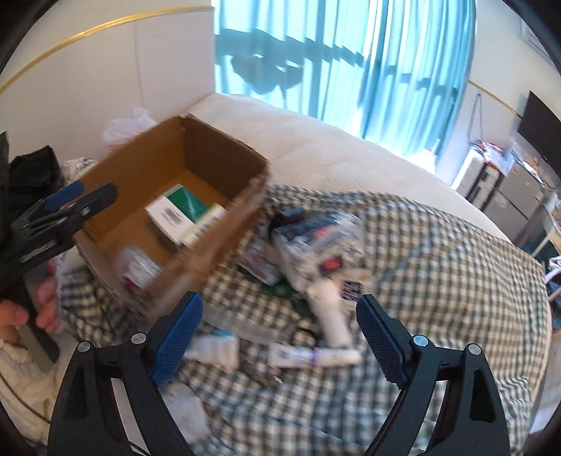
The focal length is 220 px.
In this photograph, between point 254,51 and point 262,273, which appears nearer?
point 262,273

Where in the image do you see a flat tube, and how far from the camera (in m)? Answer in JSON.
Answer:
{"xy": [314, 356], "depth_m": 0.239}

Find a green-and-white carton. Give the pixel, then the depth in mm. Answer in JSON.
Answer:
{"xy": [177, 210], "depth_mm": 297}

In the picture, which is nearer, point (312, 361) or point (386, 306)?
point (312, 361)

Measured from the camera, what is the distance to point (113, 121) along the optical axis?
42.8 cm

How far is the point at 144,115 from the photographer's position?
1.623 ft

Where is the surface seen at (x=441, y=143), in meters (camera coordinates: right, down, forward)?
(1.432, -0.815, 1.393)

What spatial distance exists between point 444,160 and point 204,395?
2.156m

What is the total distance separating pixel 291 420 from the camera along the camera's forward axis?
18.2 cm

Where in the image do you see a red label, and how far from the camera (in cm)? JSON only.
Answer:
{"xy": [139, 268], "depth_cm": 26.7}

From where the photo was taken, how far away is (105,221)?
29.7cm

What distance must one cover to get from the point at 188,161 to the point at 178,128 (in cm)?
8.4

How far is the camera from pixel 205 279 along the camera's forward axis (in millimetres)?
312

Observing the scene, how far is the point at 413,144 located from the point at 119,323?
2.313 m

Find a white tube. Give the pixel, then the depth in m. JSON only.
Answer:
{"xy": [330, 316], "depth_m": 0.265}

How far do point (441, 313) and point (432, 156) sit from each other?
1502mm

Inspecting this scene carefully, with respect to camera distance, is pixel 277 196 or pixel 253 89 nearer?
pixel 277 196

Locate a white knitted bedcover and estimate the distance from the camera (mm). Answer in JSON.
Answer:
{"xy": [333, 154], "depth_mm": 460}

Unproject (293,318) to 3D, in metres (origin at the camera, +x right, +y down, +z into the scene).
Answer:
(0.020, 0.121, 0.299)

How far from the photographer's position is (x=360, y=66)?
1404 mm

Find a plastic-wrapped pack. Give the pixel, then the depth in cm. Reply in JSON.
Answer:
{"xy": [316, 242], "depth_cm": 25.7}

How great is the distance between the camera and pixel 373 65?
4.602ft

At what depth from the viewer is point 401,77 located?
134.4 cm
